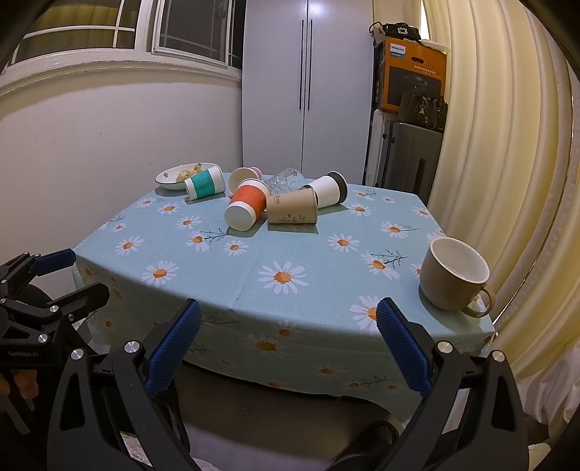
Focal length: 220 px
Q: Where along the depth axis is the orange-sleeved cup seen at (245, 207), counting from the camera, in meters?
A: 0.366
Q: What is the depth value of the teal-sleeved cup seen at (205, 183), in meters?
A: 0.492
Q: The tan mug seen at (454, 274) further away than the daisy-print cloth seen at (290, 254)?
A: No
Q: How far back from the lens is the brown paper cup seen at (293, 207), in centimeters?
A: 38.4
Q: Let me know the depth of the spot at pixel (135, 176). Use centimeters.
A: 74.7
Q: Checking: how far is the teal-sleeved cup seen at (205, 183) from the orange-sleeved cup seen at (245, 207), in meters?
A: 0.195
